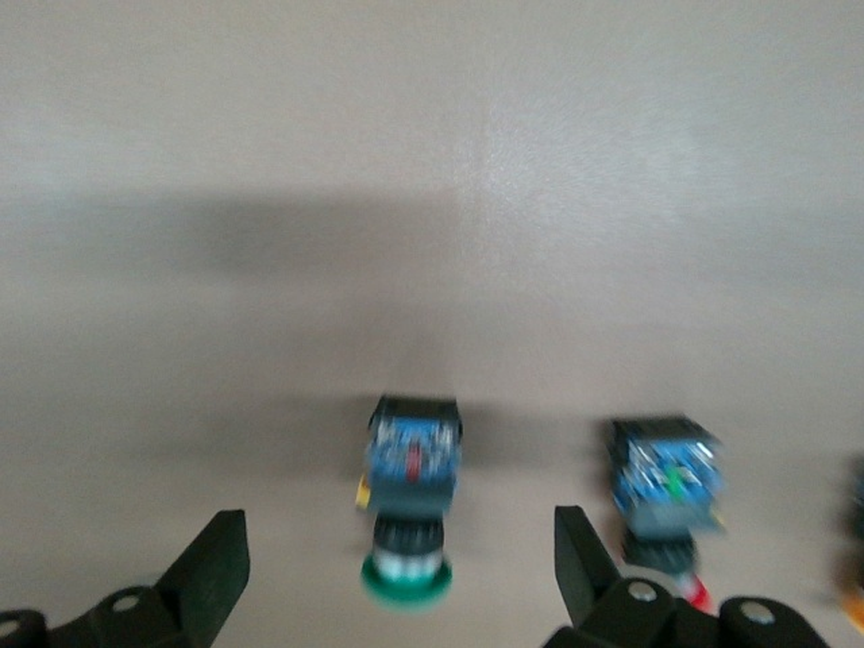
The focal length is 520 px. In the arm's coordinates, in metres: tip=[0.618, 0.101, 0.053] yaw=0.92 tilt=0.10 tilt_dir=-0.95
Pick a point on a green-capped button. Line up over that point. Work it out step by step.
Green-capped button: at (415, 452)
Going straight down, the gripper lands at: (407, 472)
Error right in the picture ≈ 0.003 m
Error up in the picture ≈ 0.008 m
Picture right, in the arm's axes = (cos(yaw), sin(yaw)) = (cos(0.92), sin(0.92)) = (0.606, 0.796)
Picture up, in the arm's axes = (-sin(yaw), cos(yaw)) = (-0.796, 0.606)
Move = error right * picture right + error up * picture up = 0.003 * (0.606, 0.796) + 0.008 * (-0.796, 0.606) = (-0.005, 0.007) m
Goal = tip + move = (0.618, 0.101) + (-0.005, 0.007) = (0.613, 0.108) m
Distance to move = sqrt((-0.005)^2 + 0.007^2) = 0.009 m
Lined up already (within 0.02 m)? 0.009 < 0.02, so yes
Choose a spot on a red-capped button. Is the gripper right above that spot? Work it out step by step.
Red-capped button: at (662, 493)
Going straight down, the gripper lands at: (407, 472)
Error right in the picture ≈ 0.094 m
Error up in the picture ≈ -0.009 m
Picture right, in the arm's axes = (cos(yaw), sin(yaw)) = (cos(0.92), sin(0.92)) = (0.606, 0.796)
Picture up, in the arm's axes = (-sin(yaw), cos(yaw)) = (-0.796, 0.606)
Move = error right * picture right + error up * picture up = 0.094 * (0.606, 0.796) + (-0.009) * (-0.796, 0.606) = (0.064, 0.069) m
Goal = tip + move = (0.618, 0.101) + (0.064, 0.069) = (0.682, 0.170) m
Distance to move = sqrt(0.064^2 + 0.069^2) = 0.094 m
Lined up (within 0.02 m)? 0.094 >= 0.02, so no
